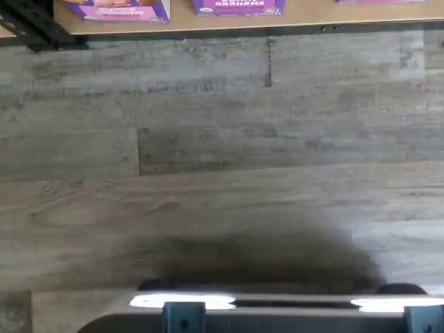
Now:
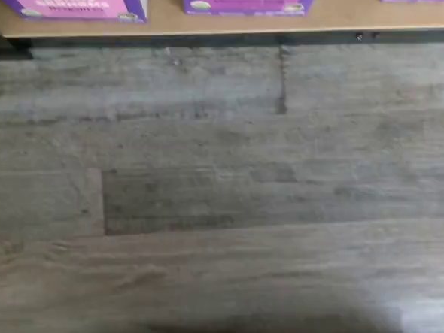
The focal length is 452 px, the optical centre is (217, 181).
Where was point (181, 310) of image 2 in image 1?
[193, 228]
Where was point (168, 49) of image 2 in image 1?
[185, 40]
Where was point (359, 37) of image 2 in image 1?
[323, 29]
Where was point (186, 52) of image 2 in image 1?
[198, 42]
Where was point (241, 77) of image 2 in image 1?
[238, 60]
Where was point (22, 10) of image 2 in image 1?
[84, 17]
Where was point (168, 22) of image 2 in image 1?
[183, 21]
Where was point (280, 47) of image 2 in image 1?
[268, 37]
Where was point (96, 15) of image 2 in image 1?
[134, 19]
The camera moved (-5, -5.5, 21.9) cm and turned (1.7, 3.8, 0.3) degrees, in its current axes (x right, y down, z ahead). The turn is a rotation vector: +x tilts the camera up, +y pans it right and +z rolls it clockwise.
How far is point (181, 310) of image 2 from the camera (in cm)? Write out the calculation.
Same point in image 1: (193, 228)
Lens distortion: small
Corrected for the turn = (193, 228) rotated by (-1.7, -3.8, -0.3) degrees = (163, 242)
Parallax in y = 242 - 310 = -68 px
Pixels from centre = 242 - 181 = 61 px
Depth = (focal length * move down - pixels from centre * move ahead) / parallax = (452 * (-5.5) - 61 * 21.9) / (-68) = (-2486 - 1335.9) / (-68) = -3821.9 / (-68) = 56.2 cm
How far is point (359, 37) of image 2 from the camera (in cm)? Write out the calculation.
Same point in image 1: (323, 29)
Lens distortion: small
Corrected for the turn = (323, 29) rotated by (-1.7, -3.8, -0.3) degrees = (290, 45)
Parallax in x = 290 - 359 = -69 px
Pixels from centre = 290 - 217 = 73 px
Depth = (focal length * move right - pixels from centre * move ahead) / parallax = (452 * (-5) - 73 * 21.9) / (-69) = (-2260 - 1598.7) / (-69) = -3858.7 / (-69) = 55.9 cm
